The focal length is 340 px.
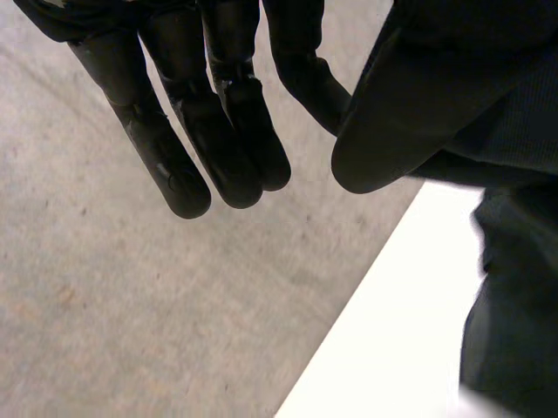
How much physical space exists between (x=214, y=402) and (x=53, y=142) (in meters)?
0.540

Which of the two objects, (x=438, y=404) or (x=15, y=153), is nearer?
(x=438, y=404)

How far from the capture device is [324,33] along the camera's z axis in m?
0.834

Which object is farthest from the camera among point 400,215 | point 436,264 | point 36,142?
point 400,215

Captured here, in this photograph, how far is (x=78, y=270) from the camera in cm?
57.3

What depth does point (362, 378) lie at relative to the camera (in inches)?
18.05

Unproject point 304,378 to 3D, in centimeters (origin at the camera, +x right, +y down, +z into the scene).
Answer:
(4.4, 29.8, 60.8)

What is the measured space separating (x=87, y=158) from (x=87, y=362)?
1.152 feet

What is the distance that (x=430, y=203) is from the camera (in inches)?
27.20

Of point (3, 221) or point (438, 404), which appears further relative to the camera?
point (3, 221)

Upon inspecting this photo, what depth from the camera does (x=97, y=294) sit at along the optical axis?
572 millimetres

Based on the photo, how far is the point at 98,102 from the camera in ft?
2.122

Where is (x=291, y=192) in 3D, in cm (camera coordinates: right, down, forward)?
(2.5, -4.1, 71.3)

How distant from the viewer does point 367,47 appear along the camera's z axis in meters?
0.861

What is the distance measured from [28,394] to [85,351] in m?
0.092

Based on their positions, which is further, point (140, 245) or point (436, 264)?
point (140, 245)

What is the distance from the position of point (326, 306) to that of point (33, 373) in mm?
501

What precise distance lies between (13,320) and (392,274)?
0.625 metres

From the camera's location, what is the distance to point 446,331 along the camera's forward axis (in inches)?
15.28

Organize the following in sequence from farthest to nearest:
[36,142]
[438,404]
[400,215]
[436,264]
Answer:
[400,215] > [36,142] > [436,264] > [438,404]

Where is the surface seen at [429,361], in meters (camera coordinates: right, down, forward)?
(0.165, 0.166, 0.376)

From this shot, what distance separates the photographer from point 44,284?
554mm

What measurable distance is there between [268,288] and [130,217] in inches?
11.29
